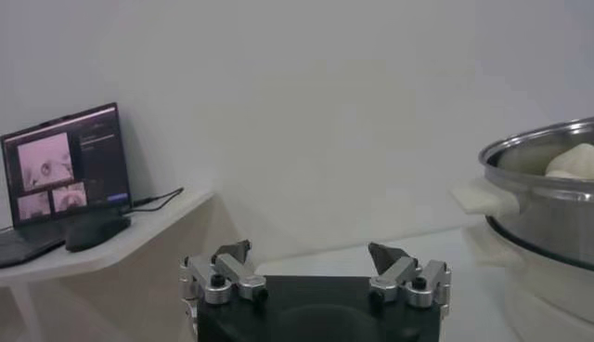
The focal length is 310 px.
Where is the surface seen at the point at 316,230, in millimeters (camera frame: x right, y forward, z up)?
(43, 711, -134)

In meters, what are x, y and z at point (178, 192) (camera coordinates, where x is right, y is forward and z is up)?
(-0.283, 0.720, -0.048)

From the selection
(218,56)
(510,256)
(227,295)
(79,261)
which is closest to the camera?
(227,295)

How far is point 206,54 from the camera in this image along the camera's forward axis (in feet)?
2.234

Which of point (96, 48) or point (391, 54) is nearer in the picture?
point (391, 54)

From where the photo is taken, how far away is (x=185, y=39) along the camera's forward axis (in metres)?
0.683

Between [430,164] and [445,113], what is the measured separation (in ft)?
0.351

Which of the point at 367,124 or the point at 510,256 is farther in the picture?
the point at 367,124

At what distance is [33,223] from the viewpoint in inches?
29.60

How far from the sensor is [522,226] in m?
0.287

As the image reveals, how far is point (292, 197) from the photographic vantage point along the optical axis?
27.80 inches

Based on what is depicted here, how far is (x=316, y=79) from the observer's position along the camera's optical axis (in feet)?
2.140

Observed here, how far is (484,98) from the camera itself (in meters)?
0.606

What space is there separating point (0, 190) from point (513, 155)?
1182 mm

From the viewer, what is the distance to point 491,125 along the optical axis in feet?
2.009

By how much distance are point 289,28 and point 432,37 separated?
0.955 ft

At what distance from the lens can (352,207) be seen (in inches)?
27.10

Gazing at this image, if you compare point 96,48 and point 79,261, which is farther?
point 96,48

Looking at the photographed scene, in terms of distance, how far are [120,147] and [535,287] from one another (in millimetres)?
785

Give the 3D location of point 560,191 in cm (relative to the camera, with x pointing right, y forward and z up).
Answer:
(21.0, 24.3, -1.6)

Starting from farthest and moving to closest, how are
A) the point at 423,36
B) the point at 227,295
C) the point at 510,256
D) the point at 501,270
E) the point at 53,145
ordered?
the point at 53,145 > the point at 423,36 > the point at 501,270 > the point at 510,256 > the point at 227,295

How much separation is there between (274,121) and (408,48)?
31.6 cm

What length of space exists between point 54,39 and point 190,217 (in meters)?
0.542
